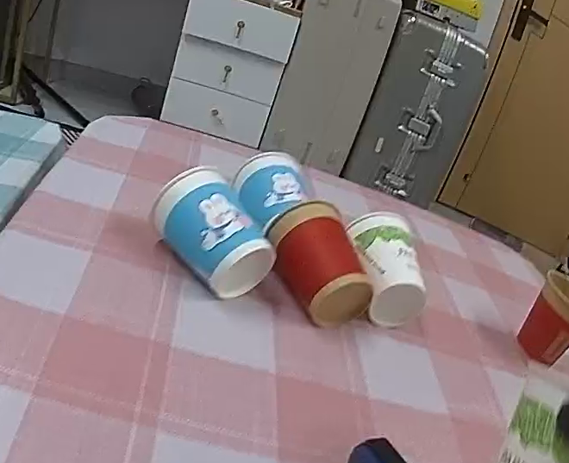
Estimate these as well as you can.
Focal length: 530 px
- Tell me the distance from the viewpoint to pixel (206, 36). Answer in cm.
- I'd estimate 167.2 centimetres.
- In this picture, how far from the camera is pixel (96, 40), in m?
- 2.081 metres or so.
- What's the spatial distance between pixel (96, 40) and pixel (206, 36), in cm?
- The distance is about 69.6 centimetres.
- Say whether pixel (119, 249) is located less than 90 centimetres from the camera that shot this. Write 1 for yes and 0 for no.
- 1
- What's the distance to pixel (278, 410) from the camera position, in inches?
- 13.2 inches, roughly.
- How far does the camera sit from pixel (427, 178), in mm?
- The depth is 1931 millimetres.
